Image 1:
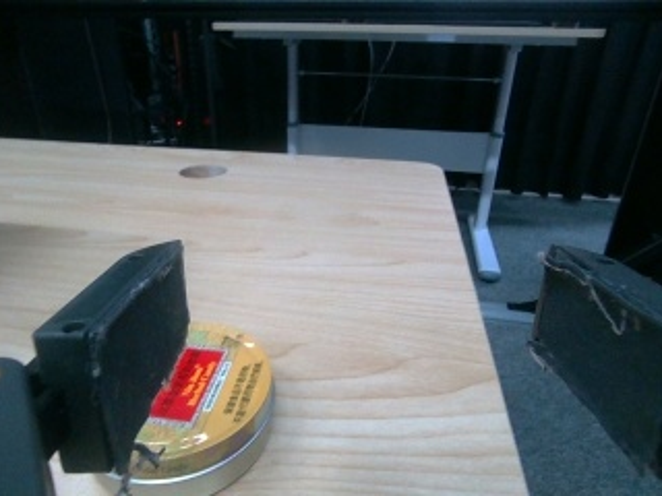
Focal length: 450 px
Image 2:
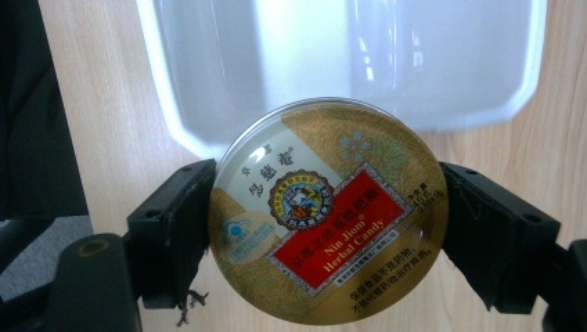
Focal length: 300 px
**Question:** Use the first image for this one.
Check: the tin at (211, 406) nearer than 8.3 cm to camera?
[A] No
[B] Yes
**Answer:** A

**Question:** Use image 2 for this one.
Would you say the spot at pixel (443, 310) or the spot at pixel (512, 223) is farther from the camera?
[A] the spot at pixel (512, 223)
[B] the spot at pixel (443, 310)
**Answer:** B

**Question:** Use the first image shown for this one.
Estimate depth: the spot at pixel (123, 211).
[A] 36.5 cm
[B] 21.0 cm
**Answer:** A

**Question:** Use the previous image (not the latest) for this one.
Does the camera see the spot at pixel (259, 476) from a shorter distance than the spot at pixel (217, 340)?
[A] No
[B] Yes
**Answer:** B

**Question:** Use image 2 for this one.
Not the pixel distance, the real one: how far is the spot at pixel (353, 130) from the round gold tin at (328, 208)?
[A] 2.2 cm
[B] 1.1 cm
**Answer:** A

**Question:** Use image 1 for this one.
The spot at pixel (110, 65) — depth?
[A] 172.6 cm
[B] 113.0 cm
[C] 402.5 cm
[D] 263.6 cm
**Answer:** A

